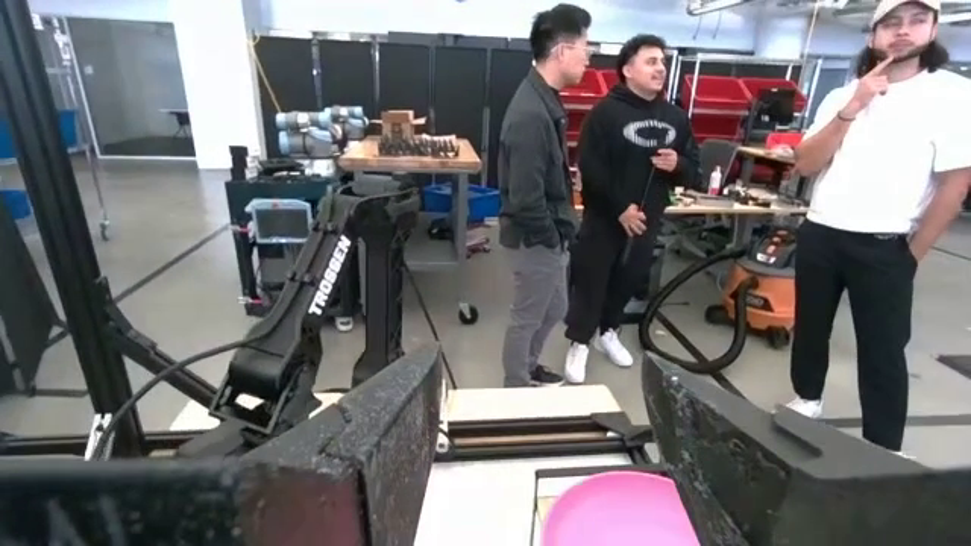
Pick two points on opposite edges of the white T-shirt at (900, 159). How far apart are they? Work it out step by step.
Real size ≈ 33.2 cm
Edge pixels: (856, 119), (934, 190)
Size in pixels = √((934 − 856)² + (190 − 119)²) = 105 px
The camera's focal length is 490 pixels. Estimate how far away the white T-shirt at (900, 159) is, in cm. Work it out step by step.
Depth = focal length × real size / size in pixels = 490 × 33.2 / 105 = 154.9 cm
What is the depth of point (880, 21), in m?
1.59
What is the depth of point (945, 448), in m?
2.05
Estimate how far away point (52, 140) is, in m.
0.52
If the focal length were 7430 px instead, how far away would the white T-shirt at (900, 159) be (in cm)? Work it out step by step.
Depth = focal length × real size / size in pixels = 7430 × 33.2 / 105 = 2349.3 cm
